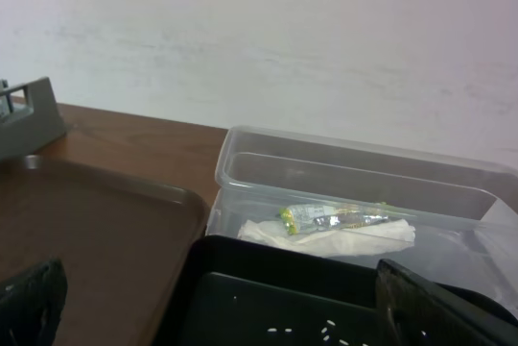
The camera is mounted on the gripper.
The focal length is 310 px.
The white napkin at (387,236) lies to the gripper's right.
The along-axis distance from the fingertips to the white napkin at (387,236) works out to 21 centimetres.
